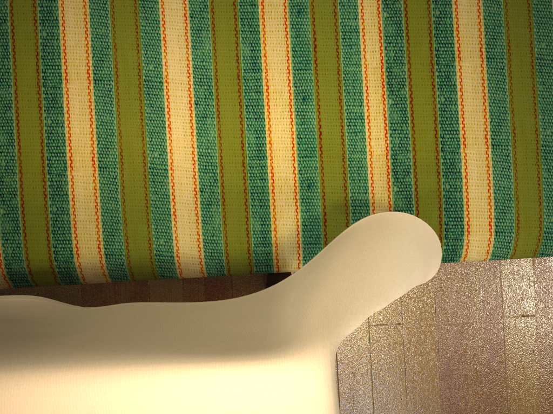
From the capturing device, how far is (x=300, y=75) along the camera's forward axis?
0.93 m

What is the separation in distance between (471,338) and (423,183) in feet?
1.88

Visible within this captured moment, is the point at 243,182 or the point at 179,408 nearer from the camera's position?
the point at 179,408

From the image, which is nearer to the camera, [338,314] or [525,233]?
[338,314]

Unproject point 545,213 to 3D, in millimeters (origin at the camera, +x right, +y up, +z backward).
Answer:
(523, -12, -931)

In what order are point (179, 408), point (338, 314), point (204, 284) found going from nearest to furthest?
point (179, 408) → point (338, 314) → point (204, 284)

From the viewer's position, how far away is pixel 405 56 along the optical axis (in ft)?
3.04

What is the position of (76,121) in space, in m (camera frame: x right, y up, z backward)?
(-0.39, 0.17, -0.92)

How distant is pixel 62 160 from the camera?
923mm

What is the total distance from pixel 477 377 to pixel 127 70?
1142mm

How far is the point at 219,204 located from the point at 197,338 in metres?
0.38

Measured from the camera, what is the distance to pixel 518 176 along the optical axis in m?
0.93

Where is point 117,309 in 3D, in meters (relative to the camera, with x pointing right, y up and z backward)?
(-0.24, -0.16, -0.74)

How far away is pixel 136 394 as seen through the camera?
0.51m

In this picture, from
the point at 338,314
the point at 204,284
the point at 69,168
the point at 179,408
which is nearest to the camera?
the point at 179,408

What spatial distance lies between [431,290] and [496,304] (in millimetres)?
178

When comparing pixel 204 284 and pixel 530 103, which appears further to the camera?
pixel 204 284

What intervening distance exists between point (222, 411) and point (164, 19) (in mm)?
731

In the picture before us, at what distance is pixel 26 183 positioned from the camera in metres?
0.92

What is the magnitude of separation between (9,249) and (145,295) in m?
0.41

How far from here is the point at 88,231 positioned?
0.93 m

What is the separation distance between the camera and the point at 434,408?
1270 millimetres

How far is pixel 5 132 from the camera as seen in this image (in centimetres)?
92
